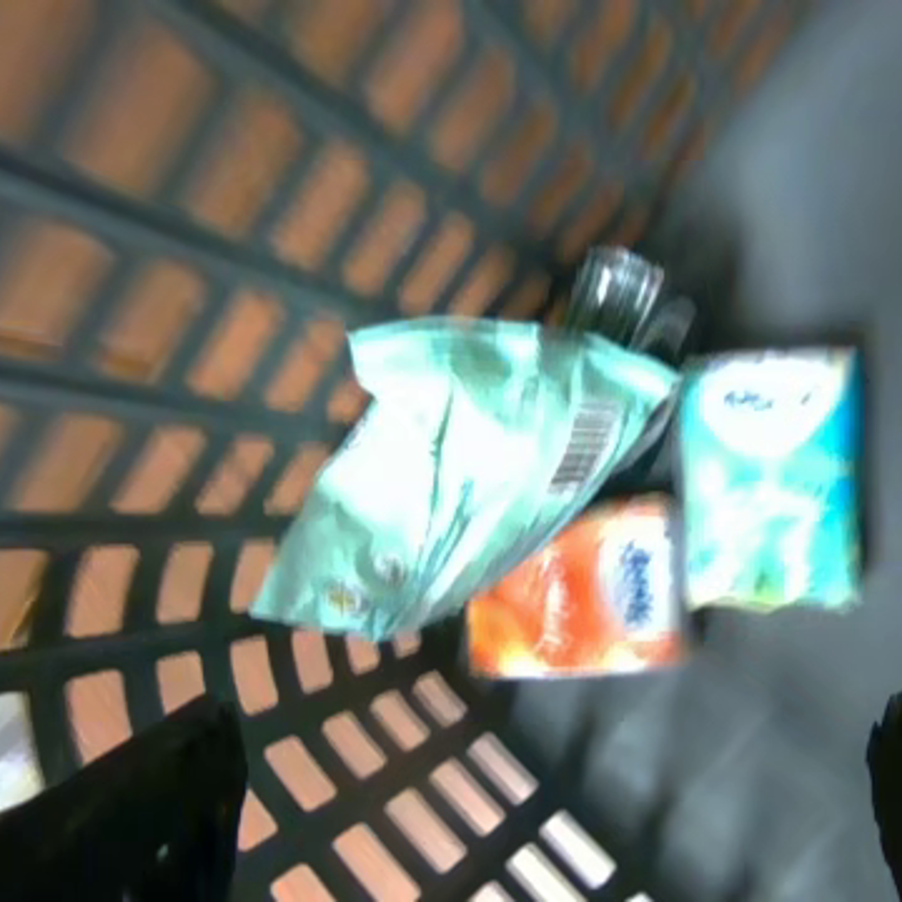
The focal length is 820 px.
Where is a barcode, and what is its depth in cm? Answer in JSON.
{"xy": [590, 439], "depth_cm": 20.5}
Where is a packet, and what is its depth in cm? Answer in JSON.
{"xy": [770, 417], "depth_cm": 24.0}
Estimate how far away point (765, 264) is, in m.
0.273
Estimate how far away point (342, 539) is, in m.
0.223
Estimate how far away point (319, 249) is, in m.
0.176
